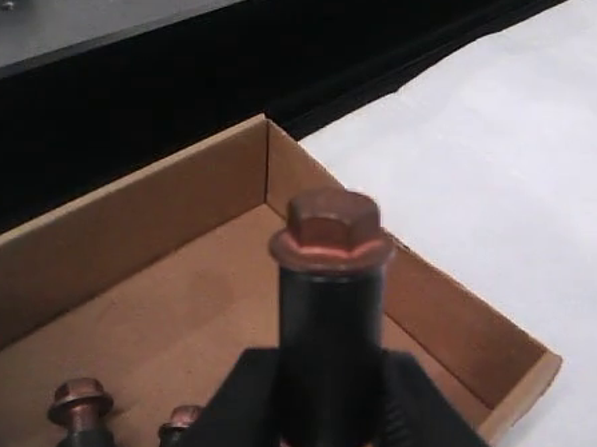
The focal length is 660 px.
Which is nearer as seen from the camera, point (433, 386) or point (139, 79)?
point (433, 386)

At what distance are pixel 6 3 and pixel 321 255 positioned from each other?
0.745 feet

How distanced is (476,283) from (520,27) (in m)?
0.21

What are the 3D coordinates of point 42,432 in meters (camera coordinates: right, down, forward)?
(-0.083, 0.068, 0.220)

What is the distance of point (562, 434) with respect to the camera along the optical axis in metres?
0.24

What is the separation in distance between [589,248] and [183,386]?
0.19 metres

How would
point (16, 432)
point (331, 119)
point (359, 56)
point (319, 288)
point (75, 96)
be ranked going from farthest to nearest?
point (359, 56), point (331, 119), point (75, 96), point (16, 432), point (319, 288)

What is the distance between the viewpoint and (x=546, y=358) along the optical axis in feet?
0.67

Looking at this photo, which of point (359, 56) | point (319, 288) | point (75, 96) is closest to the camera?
point (319, 288)

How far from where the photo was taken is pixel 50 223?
215mm

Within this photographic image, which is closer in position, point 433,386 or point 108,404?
point 433,386

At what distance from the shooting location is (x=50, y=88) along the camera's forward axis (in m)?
0.26

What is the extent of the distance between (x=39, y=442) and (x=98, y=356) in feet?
0.11

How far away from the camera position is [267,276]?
0.881 ft

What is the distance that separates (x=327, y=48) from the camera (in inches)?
14.20

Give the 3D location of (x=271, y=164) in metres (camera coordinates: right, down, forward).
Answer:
(-0.011, -0.024, 0.272)

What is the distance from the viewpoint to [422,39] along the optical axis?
41.3cm

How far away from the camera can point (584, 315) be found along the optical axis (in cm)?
27.4

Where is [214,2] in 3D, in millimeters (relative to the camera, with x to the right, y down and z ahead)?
(-37, -97, 291)

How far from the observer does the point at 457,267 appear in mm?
284

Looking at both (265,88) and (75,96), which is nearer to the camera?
(75,96)

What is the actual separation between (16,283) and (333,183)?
0.11 metres

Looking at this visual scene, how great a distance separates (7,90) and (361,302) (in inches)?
7.84
